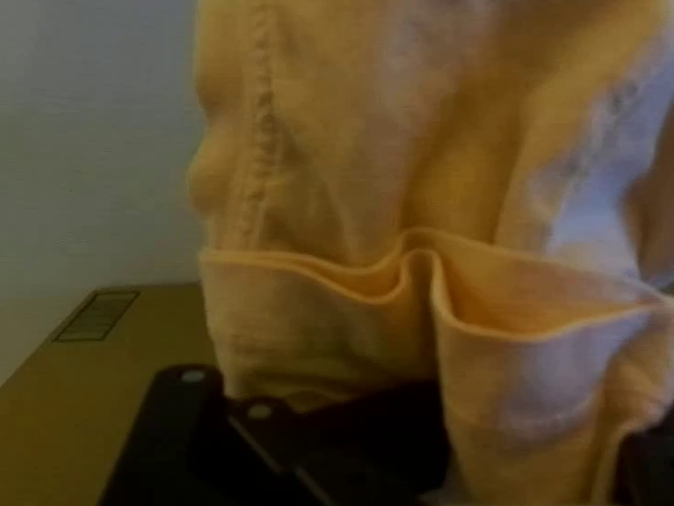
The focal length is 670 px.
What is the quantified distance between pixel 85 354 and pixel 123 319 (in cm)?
4.9

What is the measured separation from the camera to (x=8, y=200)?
0.522 meters

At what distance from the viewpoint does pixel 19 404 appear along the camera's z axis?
397 millimetres

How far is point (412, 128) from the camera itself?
111 millimetres

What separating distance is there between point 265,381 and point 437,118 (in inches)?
2.22

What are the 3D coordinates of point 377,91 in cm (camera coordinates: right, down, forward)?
(0.6, -2.6, 10.8)

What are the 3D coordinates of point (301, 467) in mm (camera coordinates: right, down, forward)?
(-5, 32, 99)

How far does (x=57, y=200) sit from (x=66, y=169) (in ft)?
0.092

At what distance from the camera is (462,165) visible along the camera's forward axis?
11.4 centimetres

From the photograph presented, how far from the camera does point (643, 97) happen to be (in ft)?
0.348

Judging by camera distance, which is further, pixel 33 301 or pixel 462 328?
pixel 33 301

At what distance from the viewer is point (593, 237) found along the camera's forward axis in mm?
112

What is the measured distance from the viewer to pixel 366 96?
4.25 inches

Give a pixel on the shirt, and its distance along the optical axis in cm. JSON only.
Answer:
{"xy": [438, 98], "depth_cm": 11.2}

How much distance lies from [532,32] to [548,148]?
20mm

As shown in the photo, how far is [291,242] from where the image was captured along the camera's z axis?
11.8cm

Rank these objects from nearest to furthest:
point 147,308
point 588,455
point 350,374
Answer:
point 588,455 < point 350,374 < point 147,308
